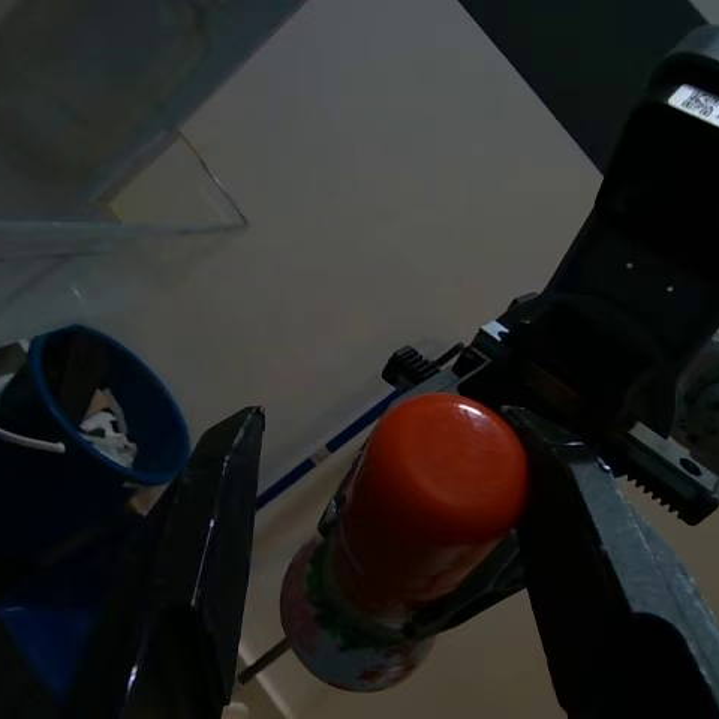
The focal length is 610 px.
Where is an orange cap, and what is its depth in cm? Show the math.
Pixel: (438, 487)
Edge pixels: (355, 479), (499, 538)
Size in the image = sqrt((499 - 355)**2 + (538 - 479)**2) = 156 px
Real size ~ 2.3 cm
Distance from the camera = focal length * real size / size in the image = 610 * 2.3 / 156 = 9.0 cm
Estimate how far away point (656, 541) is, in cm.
7.1
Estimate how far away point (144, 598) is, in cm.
6.5
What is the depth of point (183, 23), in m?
0.296
